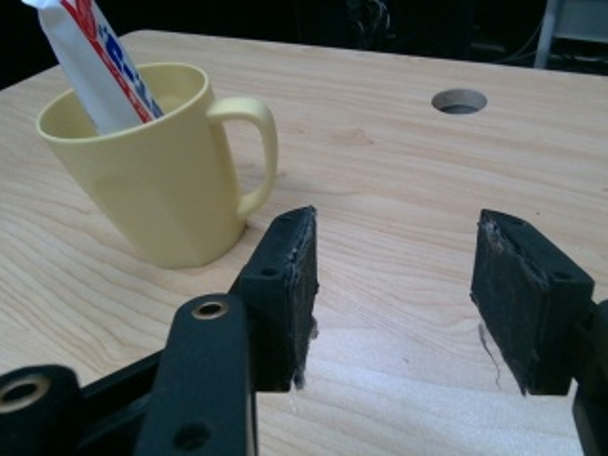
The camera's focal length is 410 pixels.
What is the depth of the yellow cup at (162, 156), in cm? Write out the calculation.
True size ≈ 9.1 cm
Edges: (100, 209), (231, 99)
Size in pixels = √((231 - 100)² + (209 - 99)²) = 171 px
Depth = focal length × true size / size in pixels = 410 × 9.1 / 171 = 21.8 cm
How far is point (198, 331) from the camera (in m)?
0.064
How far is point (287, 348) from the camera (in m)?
0.076
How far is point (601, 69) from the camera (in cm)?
173.1
